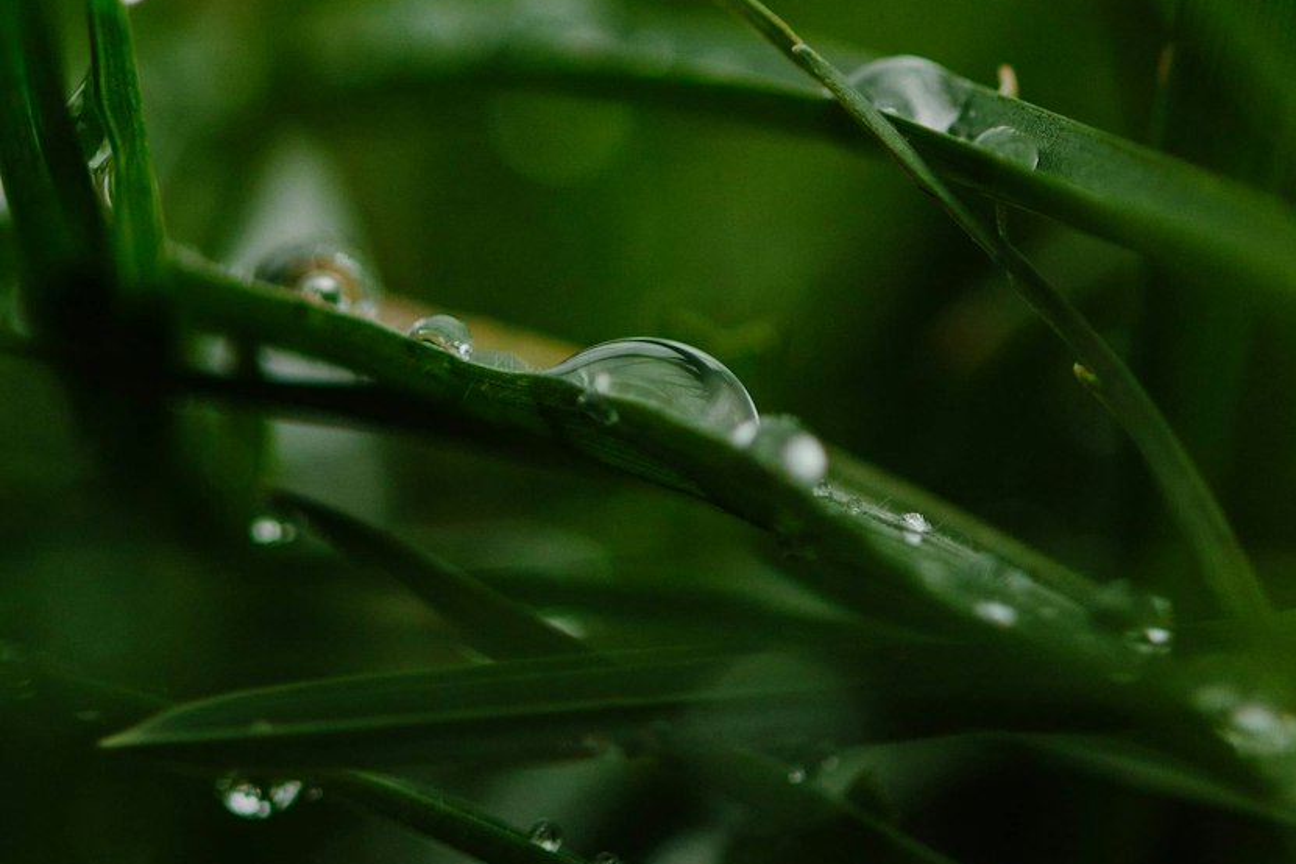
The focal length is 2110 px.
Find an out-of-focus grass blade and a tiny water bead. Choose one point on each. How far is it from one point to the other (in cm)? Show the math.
Out-of-focus grass blade: at (604, 708), depth: about 4.8 cm
Tiny water bead: at (663, 381), depth: about 5.4 cm
Difference across the image: about 0.7 cm
Depth difference = 5.4 - 4.8 = 0.6 cm
Total distance = sqrt(difference across the image^2 + depth difference^2) = sqrt(0.7^2 + 0.6^2) = 0.9 cm
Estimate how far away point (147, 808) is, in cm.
6.7
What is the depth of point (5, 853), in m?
0.065
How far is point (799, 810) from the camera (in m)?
0.052
